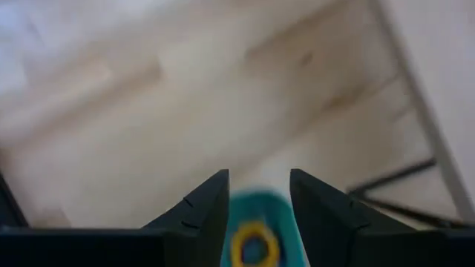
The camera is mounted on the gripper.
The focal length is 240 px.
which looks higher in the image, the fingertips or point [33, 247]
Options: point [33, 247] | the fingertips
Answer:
the fingertips
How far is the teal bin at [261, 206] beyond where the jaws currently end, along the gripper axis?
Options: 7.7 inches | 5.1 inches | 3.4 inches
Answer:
5.1 inches
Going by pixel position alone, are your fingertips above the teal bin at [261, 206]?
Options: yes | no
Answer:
yes
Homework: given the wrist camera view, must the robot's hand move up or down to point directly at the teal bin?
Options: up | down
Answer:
down
